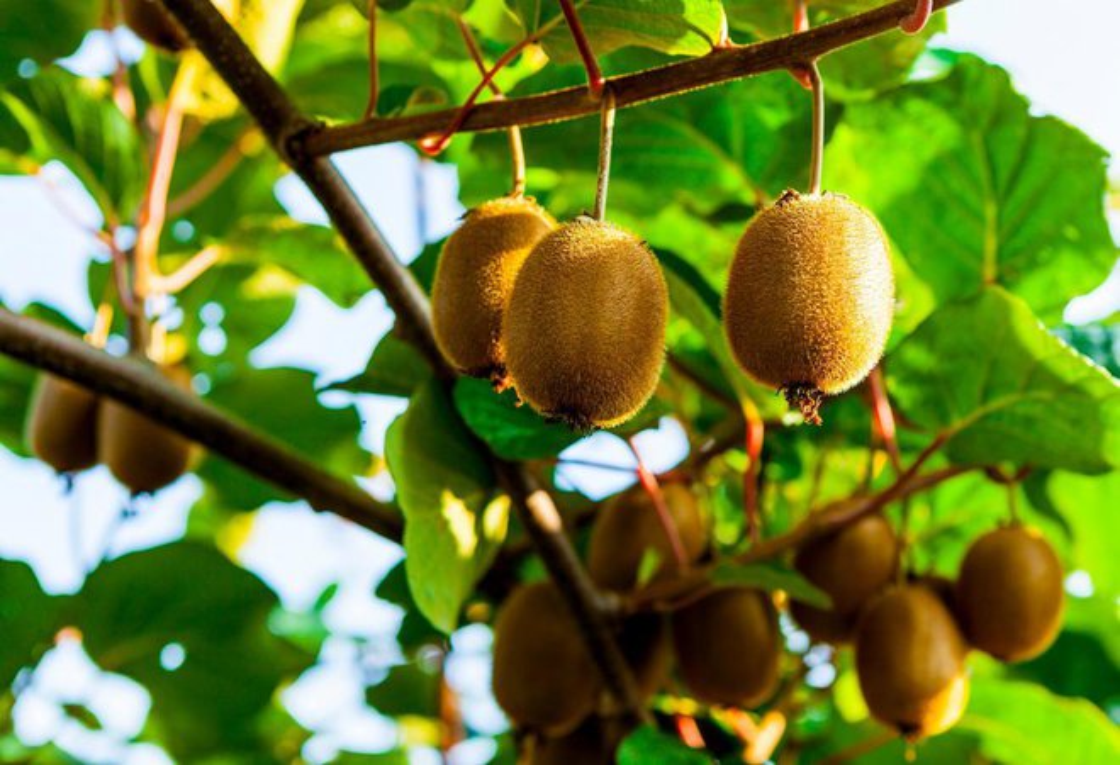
length the reddish stem near (660, 508) please
Reply in plain English.
My estimate is 55 mm.
The kiwi fruit stem near (604, 151) — how wide is it in reality? Reply in plain English.
Close to 3 mm.
Which is the more faraway one, the kiwi fruit stem near (604, 151) or the green leaf near (980, 189)? Reply in plain English.
The green leaf is the farther one.
In the real world, how wide is the hanging kiwi fruit near (812, 289)? Reply in plain English.
Looks like 49 mm.
